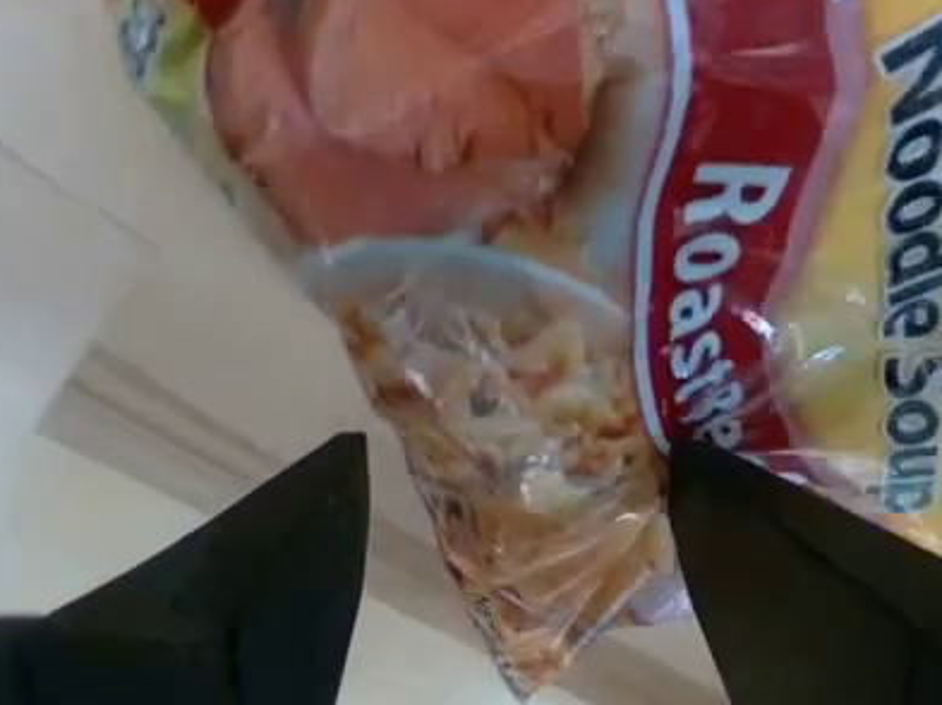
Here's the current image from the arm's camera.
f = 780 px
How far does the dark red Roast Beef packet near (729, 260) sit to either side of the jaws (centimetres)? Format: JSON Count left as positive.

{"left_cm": -2.0}

